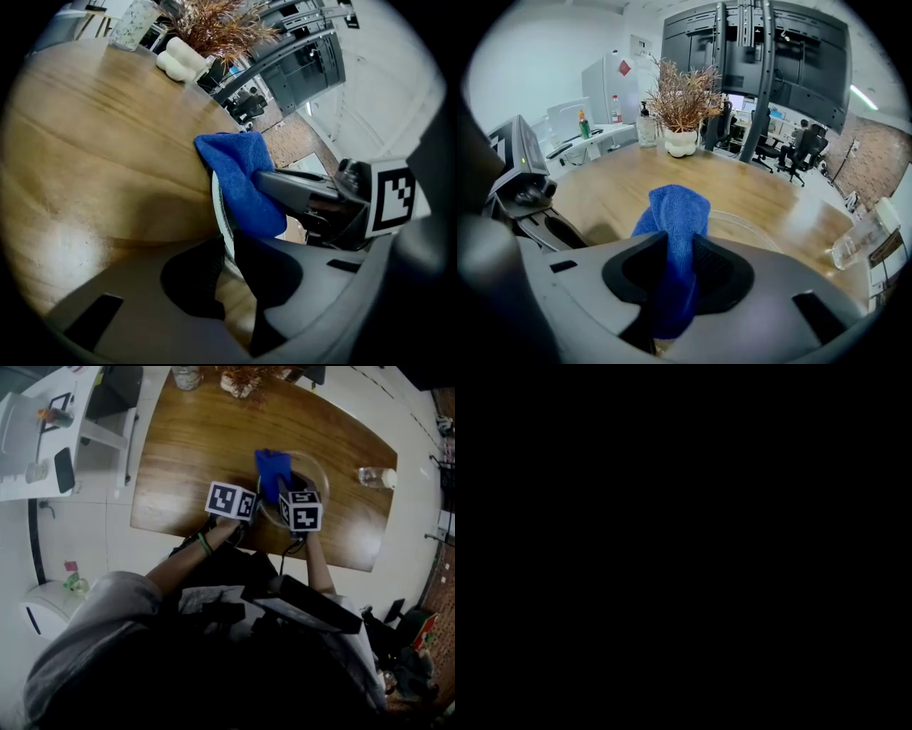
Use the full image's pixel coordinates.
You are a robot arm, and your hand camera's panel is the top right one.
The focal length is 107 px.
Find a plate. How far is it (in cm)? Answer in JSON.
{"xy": [749, 231], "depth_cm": 14.6}
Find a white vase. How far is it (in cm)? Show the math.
Position in the image: (681, 142)
Endpoints: (664, 142), (696, 145)
Size in the image = √((696 − 664)² + (145 − 142)²) = 32 px
Physical size ≈ 10.3 cm
Distance = focal length × physical size ÷ size in the image = 107 × 10.3 ÷ 32 = 34.4 cm
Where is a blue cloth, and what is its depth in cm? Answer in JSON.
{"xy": [678, 205], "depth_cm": 10.9}
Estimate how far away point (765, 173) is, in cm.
30.0
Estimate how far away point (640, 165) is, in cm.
29.9
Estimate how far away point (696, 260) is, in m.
0.09
